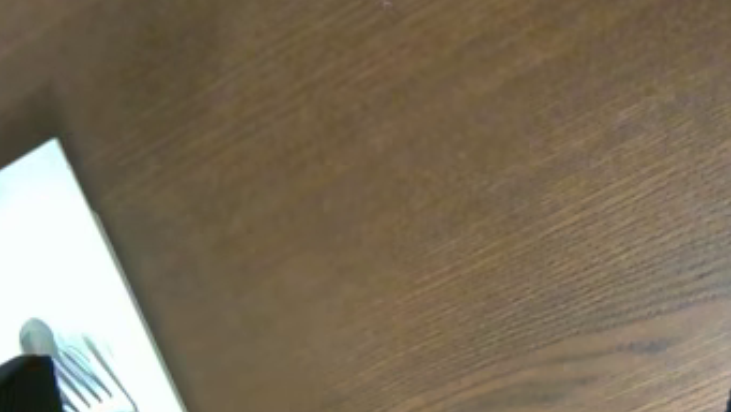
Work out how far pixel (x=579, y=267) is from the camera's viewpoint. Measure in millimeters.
around 307 mm
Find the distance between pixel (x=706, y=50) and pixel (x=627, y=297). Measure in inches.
around 4.4 in
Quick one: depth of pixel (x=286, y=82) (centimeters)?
around 33.2 cm
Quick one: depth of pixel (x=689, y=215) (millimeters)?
around 295 mm
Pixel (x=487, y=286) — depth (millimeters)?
around 316 mm
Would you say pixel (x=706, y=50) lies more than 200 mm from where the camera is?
yes
